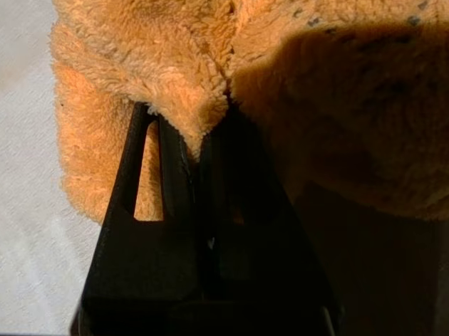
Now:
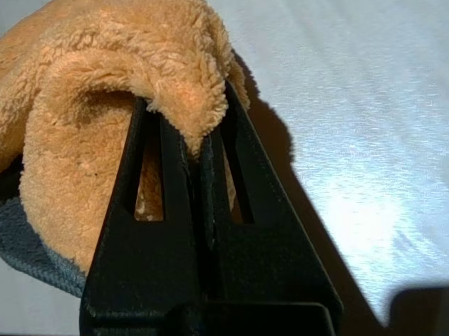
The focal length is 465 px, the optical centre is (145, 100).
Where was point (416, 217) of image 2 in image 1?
out of view
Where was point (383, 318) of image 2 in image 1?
out of view
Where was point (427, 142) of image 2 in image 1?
out of view
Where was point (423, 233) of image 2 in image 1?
out of view
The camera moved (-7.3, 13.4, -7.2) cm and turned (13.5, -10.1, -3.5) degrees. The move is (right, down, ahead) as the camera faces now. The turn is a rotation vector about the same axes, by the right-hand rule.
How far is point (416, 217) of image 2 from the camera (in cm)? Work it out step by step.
Same point in image 1: out of view, so can't triangulate
Depth by eye ≈ 15.8 cm
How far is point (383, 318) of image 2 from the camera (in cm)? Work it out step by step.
Same point in image 1: out of view, so can't triangulate
Depth by eye ≈ 15.2 cm
